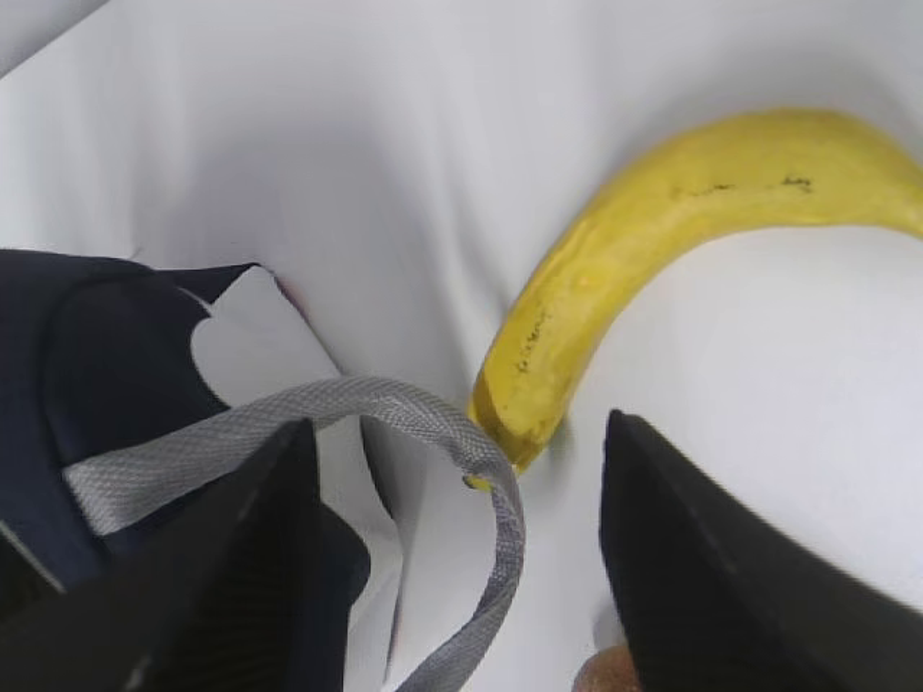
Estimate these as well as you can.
**Question:** Give three numbers, x, y, z, in mm: the position of the banana relative to the camera, with axes x forward, y left, z up.
**Answer:** (205, -95, 44)

